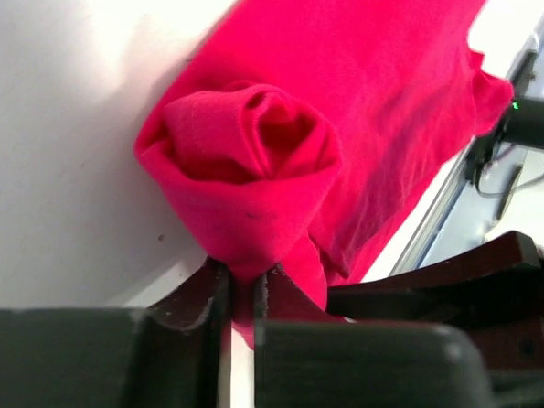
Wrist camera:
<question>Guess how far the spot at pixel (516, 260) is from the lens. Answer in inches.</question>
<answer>6.5</answer>
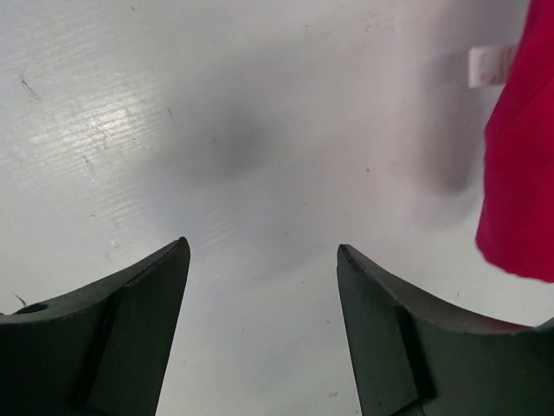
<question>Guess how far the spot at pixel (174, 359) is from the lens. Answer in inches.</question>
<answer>10.9</answer>
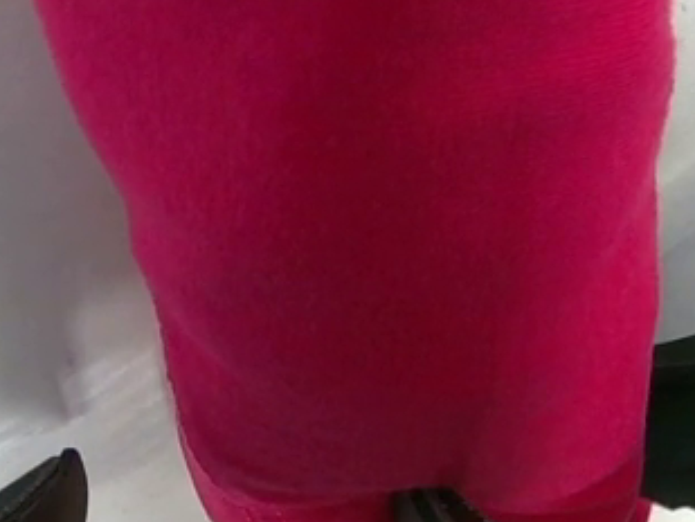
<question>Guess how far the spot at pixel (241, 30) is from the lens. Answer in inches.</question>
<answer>4.2</answer>
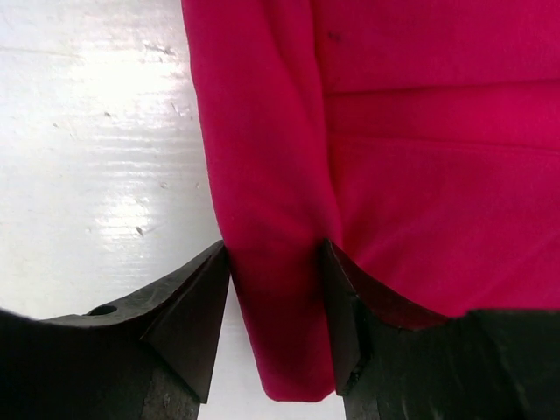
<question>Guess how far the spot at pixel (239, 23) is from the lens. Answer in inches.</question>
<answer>4.7</answer>
